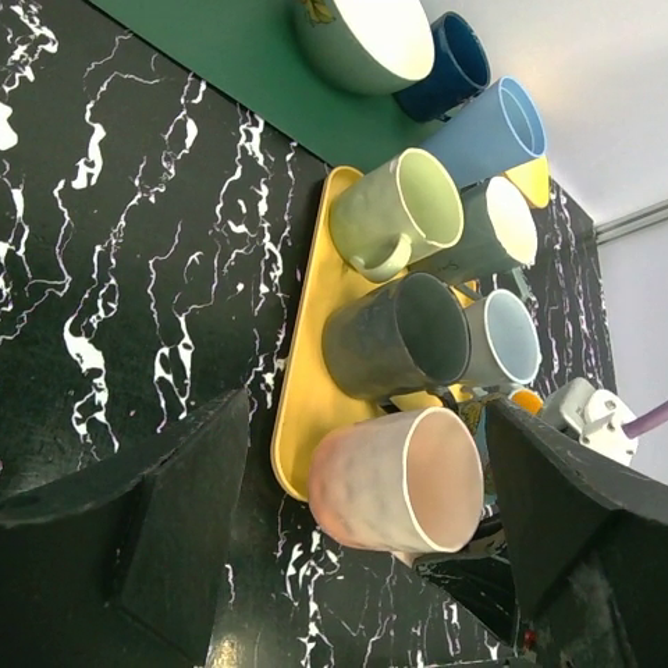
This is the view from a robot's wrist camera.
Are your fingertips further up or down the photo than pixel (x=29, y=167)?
down

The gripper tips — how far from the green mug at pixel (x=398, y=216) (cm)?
29.7

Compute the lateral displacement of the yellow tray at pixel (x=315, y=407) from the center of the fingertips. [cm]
left: 4.7

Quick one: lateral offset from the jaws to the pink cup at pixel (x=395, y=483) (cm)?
right: 1.2

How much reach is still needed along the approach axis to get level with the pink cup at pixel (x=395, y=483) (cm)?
5.4

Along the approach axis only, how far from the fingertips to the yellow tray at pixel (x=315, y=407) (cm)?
14.8

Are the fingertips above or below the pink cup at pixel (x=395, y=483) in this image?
above

